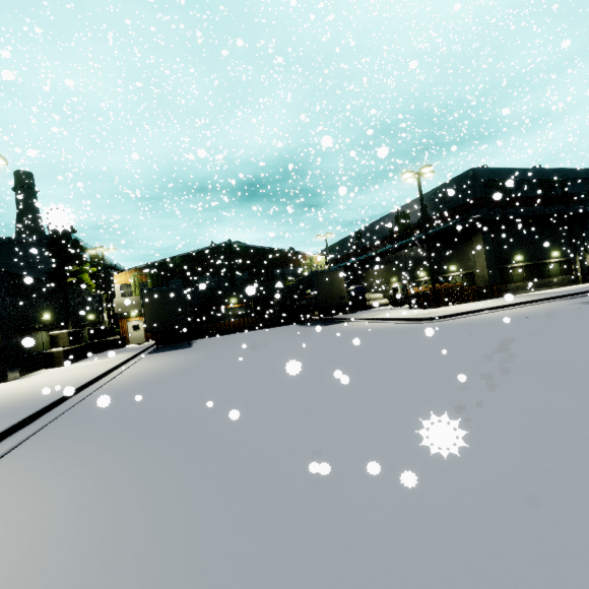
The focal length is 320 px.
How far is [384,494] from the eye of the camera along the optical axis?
3138 millimetres

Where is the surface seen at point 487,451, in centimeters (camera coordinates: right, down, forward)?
(221, 179, 362)

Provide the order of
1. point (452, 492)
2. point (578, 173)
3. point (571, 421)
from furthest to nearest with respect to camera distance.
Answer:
point (578, 173) → point (571, 421) → point (452, 492)

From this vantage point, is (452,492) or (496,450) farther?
(496,450)

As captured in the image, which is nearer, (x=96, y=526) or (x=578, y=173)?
(x=96, y=526)

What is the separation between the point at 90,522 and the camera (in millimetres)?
3409

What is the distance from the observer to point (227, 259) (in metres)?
38.1

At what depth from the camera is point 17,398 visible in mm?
10035

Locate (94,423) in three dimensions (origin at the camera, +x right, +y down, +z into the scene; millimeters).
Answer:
(-4252, 2772, 7056)

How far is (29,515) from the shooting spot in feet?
12.2

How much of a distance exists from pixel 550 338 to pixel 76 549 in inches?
442

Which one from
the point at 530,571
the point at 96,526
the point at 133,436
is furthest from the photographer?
the point at 133,436

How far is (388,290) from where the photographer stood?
1617 inches

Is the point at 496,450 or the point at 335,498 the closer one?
the point at 335,498

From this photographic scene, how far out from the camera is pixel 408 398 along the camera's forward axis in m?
5.78

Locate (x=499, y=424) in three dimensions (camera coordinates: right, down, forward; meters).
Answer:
(2.73, 1.74, 4.23)

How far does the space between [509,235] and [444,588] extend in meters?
31.8

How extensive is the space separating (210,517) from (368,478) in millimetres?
1641

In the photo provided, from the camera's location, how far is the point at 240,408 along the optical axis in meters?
6.65

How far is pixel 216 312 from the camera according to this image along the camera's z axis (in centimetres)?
3758

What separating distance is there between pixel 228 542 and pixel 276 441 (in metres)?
1.99

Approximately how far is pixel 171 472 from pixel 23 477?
2416 mm

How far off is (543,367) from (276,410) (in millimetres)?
5524
